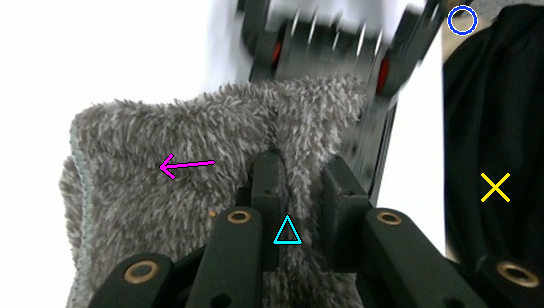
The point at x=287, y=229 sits 8.5 cm from the camera.
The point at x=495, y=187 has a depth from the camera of 23.2 cm.
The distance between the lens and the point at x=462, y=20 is 30.5 cm.
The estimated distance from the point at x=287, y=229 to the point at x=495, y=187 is 23.5 cm.
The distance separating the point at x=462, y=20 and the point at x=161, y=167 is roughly 35.7 cm.
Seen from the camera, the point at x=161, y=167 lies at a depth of 9.9 cm.
